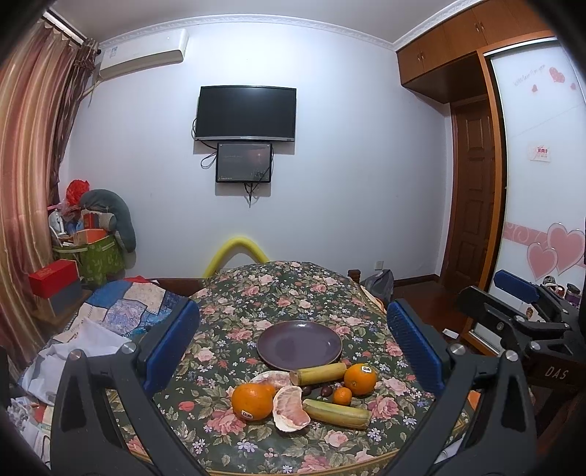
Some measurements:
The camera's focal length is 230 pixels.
Camera distance of point 138,115, in m? Just the number.
1.29
Judging by depth only, is point 340,236 nearer to the viewer than point 203,90?
no
How much distance separates the camera from point 160,191, in m? Just the number.
1.47
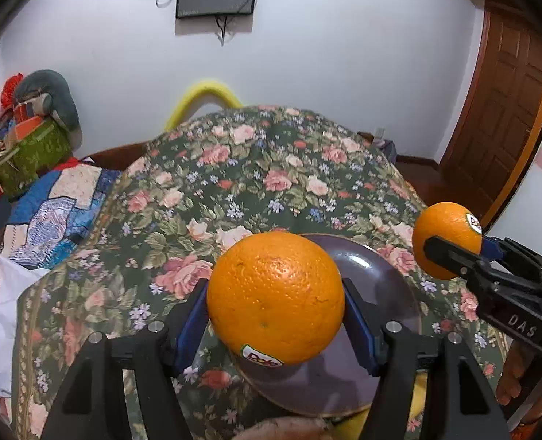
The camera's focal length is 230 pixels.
Camera distance of point 353,183, in m? Just the number.
0.38
Judging by depth only, is point 232,98 nearer to the viewer than point 414,125?
yes
How much distance separates the camera from point 128,379, in m? Just the number.
0.12
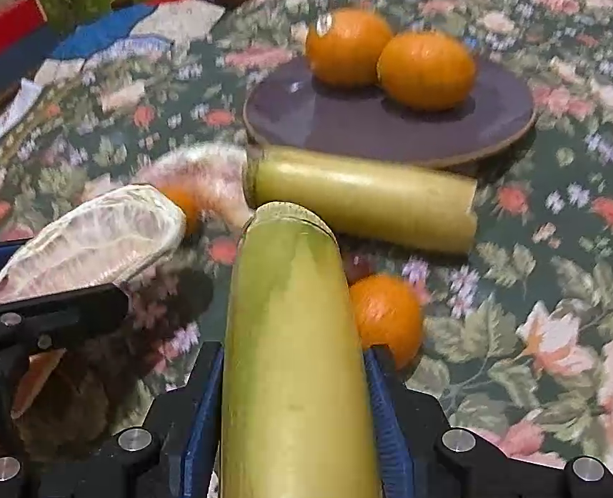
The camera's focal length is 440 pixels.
Camera distance of point 154,106, in m? Just the number.
0.32
Judging by depth only, is point 564,52 nearer to the viewer than point 254,382?
no
How much distance separates the camera from point 111,130, in m? Just the number.
0.30
